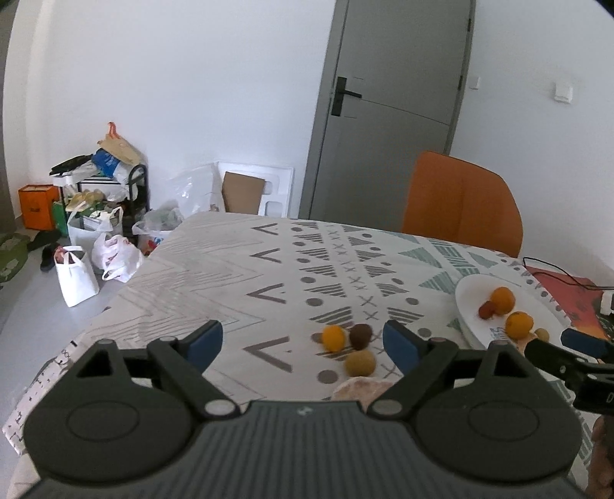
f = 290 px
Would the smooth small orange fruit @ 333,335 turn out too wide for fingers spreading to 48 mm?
No.
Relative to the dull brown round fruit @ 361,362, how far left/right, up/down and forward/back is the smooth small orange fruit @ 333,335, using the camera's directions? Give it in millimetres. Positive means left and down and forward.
+22, -19, +27
